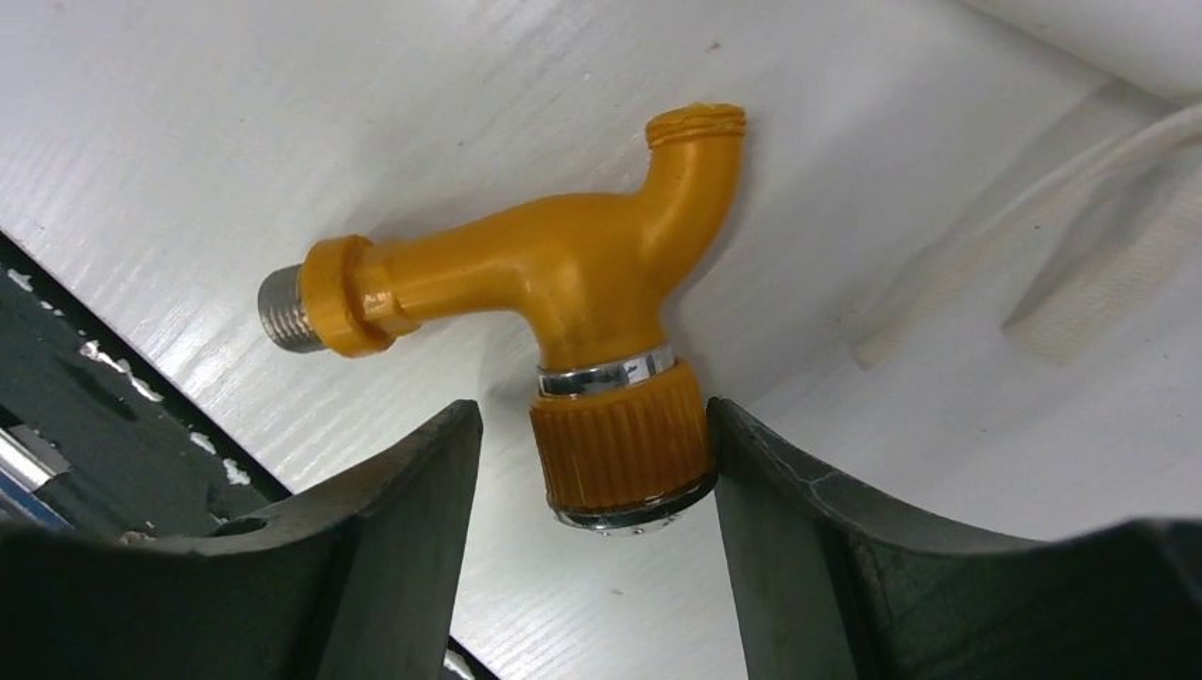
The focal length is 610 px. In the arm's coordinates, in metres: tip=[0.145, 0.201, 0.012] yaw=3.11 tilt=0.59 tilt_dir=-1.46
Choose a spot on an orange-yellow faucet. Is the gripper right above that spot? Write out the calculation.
Orange-yellow faucet: pixel (577, 261)
Where the gripper would land: (591, 411)
Gap right in the picture ≈ -0.001 m
Gap up in the picture ≈ 0.039 m
Picture right, in the arm's axes = (cos(yaw), sin(yaw)) = (cos(3.11), sin(3.11)) = (-1.000, 0.032)
Picture up, in the arm's axes = (-sin(yaw), cos(yaw)) = (-0.032, -1.000)
Move = gap right × picture right + gap up × picture up = -0.001 × (-1.000, 0.032) + 0.039 × (-0.032, -1.000) = (0.000, -0.039) m
Goal = tip + move = (0.145, 0.201) + (0.000, -0.039) = (0.145, 0.162) m
Length of the move = √(0.000² + (-0.039)²) = 0.039 m
Lined up (within 0.02 m)? 0.039 ≥ 0.02, so no
